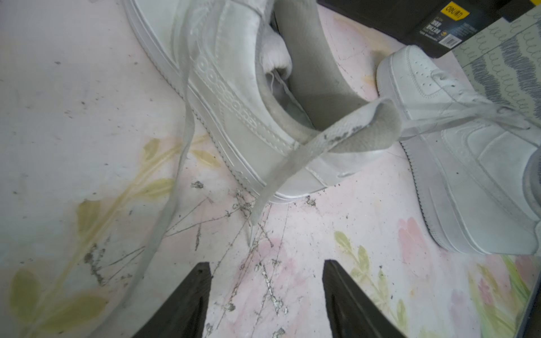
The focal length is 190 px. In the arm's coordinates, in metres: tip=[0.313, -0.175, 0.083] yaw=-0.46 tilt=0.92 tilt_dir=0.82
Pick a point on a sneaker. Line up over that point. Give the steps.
Sneaker: at (243, 57)
Going straight down, the gripper lands at: (238, 263)
Error right in the picture ≈ -0.024 m (measured parallel to the ground, though from here the point appears right of the landing spot)
Error up in the picture ≈ 0.098 m
Picture right, in the arm's axes = (cos(yaw), sin(yaw)) = (cos(-0.46), sin(-0.46)) = (0.896, -0.444)
Picture up, in the arm's axes = (-sin(yaw), cos(yaw)) = (0.444, 0.896)
Move = error right × picture right + error up × picture up = -0.024 × (0.896, -0.444) + 0.098 × (0.444, 0.896) = (0.022, 0.098) m
Target = tip + move = (0.313, -0.175) + (0.022, 0.098) = (0.335, -0.077) m
Length of the move = √(0.022² + 0.098²) = 0.100 m
Lined up already (within 0.02 m)? 0.100 ≥ 0.02, so no
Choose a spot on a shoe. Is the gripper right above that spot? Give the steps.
Shoe: at (470, 143)
Going straight down, the gripper lands at: (238, 263)
Error right in the picture ≈ 0.240 m
Error up in the picture ≈ 0.109 m
Picture right, in the arm's axes = (cos(yaw), sin(yaw)) = (cos(-0.46), sin(-0.46)) = (0.896, -0.444)
Picture up, in the arm's axes = (-sin(yaw), cos(yaw)) = (0.444, 0.896)
Move = error right × picture right + error up × picture up = 0.240 × (0.896, -0.444) + 0.109 × (0.444, 0.896) = (0.263, -0.009) m
Target = tip + move = (0.313, -0.175) + (0.263, -0.009) = (0.576, -0.184) m
Length of the move = √(0.263² + (-0.009)²) = 0.263 m
Lined up (within 0.02 m)? 0.263 ≥ 0.02, so no
